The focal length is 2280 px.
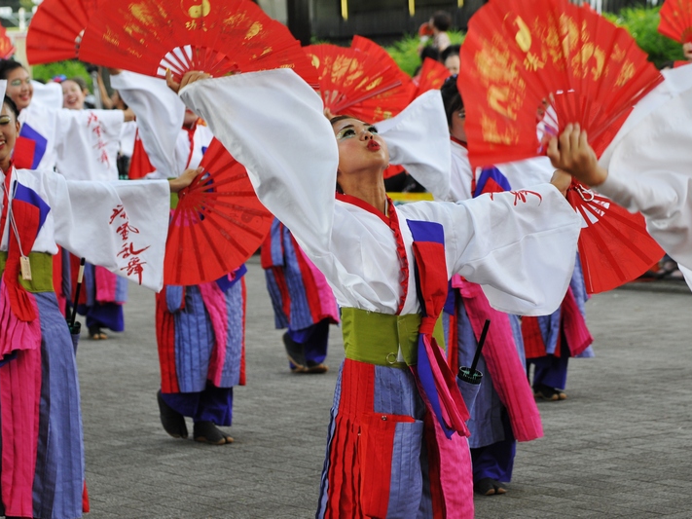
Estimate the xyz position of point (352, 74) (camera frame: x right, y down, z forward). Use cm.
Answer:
(3, -74, 916)

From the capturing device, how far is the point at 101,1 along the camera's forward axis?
256 inches

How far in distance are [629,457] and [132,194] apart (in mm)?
3010

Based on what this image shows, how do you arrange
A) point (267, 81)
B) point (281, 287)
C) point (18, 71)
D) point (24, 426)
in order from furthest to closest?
point (281, 287), point (18, 71), point (24, 426), point (267, 81)

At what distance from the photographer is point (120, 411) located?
1307cm

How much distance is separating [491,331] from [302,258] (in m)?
6.68

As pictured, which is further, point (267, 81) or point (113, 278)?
point (113, 278)

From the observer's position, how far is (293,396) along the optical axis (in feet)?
45.0

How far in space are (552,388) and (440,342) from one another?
6.79m

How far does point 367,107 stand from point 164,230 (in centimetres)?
122

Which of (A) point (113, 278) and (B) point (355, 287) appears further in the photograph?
(A) point (113, 278)

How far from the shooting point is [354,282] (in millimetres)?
5861

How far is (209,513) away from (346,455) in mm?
3043

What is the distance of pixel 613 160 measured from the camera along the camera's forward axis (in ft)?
16.1

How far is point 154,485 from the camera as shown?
994cm

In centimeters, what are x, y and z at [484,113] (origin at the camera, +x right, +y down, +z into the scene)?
(31, -33, 515)

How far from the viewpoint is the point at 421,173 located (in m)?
9.26

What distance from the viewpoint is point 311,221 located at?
18.8 feet

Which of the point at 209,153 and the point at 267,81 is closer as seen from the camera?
the point at 267,81

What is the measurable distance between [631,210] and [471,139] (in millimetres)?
412

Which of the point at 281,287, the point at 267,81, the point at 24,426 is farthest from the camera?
the point at 281,287

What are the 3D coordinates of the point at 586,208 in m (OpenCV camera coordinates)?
(0.70, -0.15, 6.67)

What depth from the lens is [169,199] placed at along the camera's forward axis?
28.0 ft
